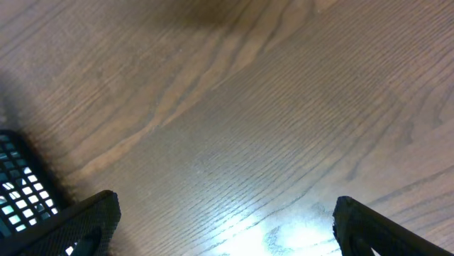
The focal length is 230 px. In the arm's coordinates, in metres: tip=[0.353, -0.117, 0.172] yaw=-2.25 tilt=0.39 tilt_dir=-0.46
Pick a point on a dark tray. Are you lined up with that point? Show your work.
Dark tray: pixel (21, 177)
Going straight down, the gripper lands at: (238, 148)
Error right in the picture ≈ -0.255 m
Error up in the picture ≈ -0.036 m
Picture right, in the arm's axes = (cos(yaw), sin(yaw)) = (cos(-2.25), sin(-2.25)) = (-0.628, -0.778)
Picture up, in the arm's axes = (-sin(yaw), cos(yaw)) = (0.778, -0.628)
Move = error right × picture right + error up × picture up = -0.255 × (-0.628, -0.778) + (-0.036) × (0.778, -0.628) = (0.132, 0.221) m
New position = tip + move = (0.353, -0.117) + (0.132, 0.221) = (0.485, 0.104) m
Distance to move = √(0.132² + 0.221²) = 0.257 m
Lined up (within 0.02 m)? 0.257 ≥ 0.02, so no
